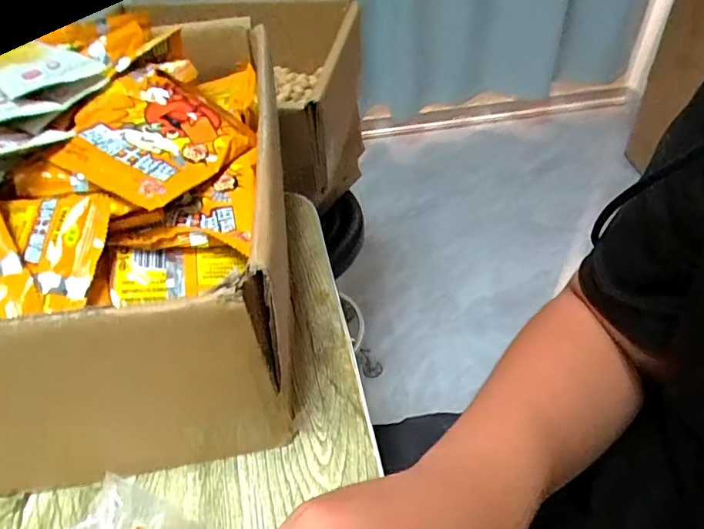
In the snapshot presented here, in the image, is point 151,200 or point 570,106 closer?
point 151,200

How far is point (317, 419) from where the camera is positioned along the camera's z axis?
364 mm

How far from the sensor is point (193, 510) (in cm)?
32.6

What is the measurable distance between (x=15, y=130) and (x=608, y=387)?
421 millimetres

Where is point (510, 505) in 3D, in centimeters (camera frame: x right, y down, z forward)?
(7.3, 11.1, 23.5)

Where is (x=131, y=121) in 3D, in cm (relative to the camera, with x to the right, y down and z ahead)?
(-15.1, -9.8, 34.8)

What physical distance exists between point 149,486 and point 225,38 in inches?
16.96

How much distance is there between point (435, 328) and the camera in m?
1.347

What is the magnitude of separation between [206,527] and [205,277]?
155 mm

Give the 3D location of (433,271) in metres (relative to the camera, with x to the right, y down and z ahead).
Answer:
(0.239, 0.021, 1.496)

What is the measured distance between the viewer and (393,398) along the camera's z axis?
1.181m

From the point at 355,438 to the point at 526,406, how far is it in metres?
0.120

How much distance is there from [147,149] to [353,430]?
9.32 inches

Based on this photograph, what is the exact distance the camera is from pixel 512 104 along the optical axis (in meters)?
2.232

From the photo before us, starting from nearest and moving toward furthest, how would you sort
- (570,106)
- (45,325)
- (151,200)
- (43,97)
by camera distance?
(45,325) → (151,200) → (43,97) → (570,106)

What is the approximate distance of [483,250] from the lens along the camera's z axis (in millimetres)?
1543

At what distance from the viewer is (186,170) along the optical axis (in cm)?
33.4

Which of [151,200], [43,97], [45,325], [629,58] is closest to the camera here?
[45,325]

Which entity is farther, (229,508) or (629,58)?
(629,58)

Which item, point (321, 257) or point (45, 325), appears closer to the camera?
point (45, 325)

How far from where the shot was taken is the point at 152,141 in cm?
34.2

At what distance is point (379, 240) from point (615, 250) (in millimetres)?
1339

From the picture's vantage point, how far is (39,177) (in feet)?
1.050
